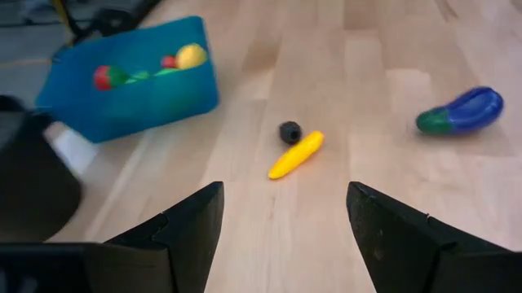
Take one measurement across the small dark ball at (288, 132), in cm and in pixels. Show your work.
Physical size ≈ 2.2 cm
Opposite edges: (279, 136), (301, 129)
Apparent size = √((301 - 279)² + (136 - 129)²) = 23 px
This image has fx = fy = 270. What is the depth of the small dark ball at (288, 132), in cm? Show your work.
Depth = focal length · physical size / apparent size = 270 · 2.2 / 23 = 25.8 cm
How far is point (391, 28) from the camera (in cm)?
37.9
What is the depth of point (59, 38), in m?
2.58
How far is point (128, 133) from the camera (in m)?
0.31
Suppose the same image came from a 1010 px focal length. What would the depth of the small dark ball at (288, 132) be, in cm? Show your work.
Depth = focal length · physical size / apparent size = 1010 · 2.2 / 23 = 96.6 cm
